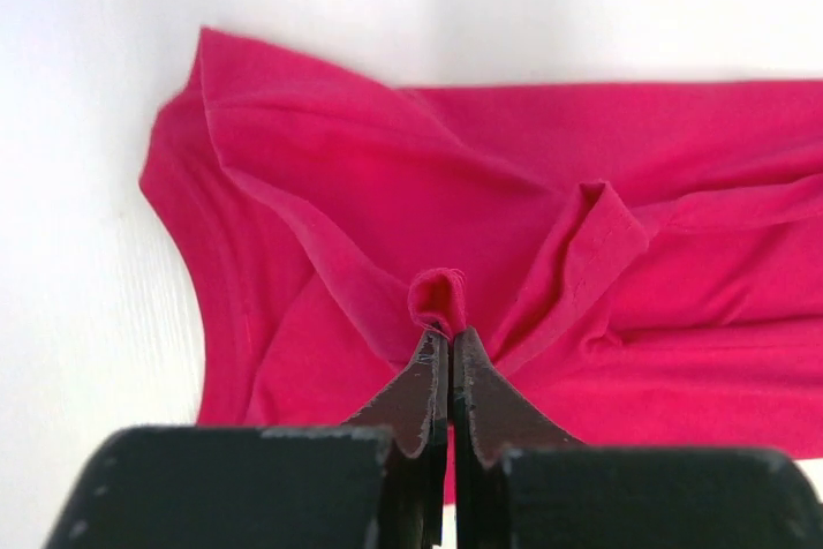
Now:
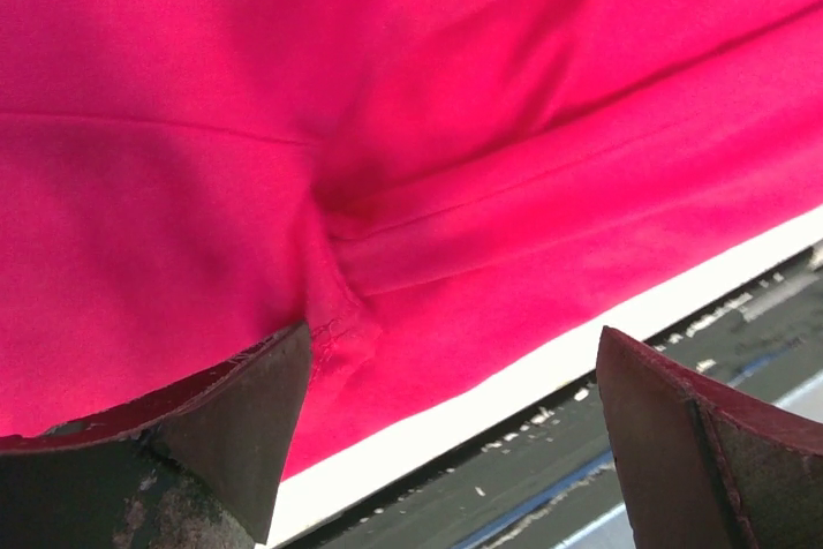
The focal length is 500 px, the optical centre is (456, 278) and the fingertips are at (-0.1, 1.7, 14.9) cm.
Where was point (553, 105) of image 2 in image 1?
[735, 315]
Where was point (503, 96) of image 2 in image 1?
[707, 304]
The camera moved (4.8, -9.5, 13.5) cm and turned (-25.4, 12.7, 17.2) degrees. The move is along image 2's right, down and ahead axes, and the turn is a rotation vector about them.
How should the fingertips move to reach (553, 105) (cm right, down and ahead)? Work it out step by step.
Same point in image 1: (735, 315)
Lens distortion: small
Corrected for the turn = (735, 315) rotated by (25.4, -12.7, -17.2) degrees = (588, 23)
Parallax in y = 23 - 105 = -82 px
Pixels from centre = 23 - 278 = -255 px
Depth = (focal length * move down - pixels from centre * move ahead) / parallax = (500 * (-9.5) - (-255) * 13.5) / (-82) = (-4750 - (-3442.5)) / (-82) = -1307.5 / (-82) = 15.9 cm
Right of the camera = (x - centre x) * depth / focal length = (553 - 456) * 15.9 / 500 = 3.1 cm
Down from the camera = (y - centre y) * depth / focal length = (105 - 278) * 15.9 / 500 = -5.5 cm
Offset = (right, down, depth) - fingertips = (3.1, -5.5, 15.9) - (-0.1, 1.7, 14.9) = (3.2, -7.2, 1.0) cm
Between the fingers? no
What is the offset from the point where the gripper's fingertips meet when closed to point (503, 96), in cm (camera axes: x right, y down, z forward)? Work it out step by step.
Same point in image 1: (707, 304)
Lens distortion: small
Corrected for the turn = (707, 304) rotated by (25.4, -12.7, -17.2) degrees = (562, 18)
Parallax in y = 18 - 96 = -78 px
Pixels from centre = 18 - 278 = -260 px
Depth = (focal length * move down - pixels from centre * move ahead) / parallax = (500 * (-9.5) - (-260) * 13.5) / (-78) = (-4750 - (-3510)) / (-78) = -1240 / (-78) = 15.9 cm
Right of the camera = (x - centre x) * depth / focal length = (503 - 456) * 15.9 / 500 = 1.5 cm
Down from the camera = (y - centre y) * depth / focal length = (96 - 278) * 15.9 / 500 = -5.8 cm
Offset = (right, down, depth) - fingertips = (1.5, -5.8, 15.9) - (-0.1, 1.7, 14.9) = (1.6, -7.5, 1.0) cm
Between the fingers? no
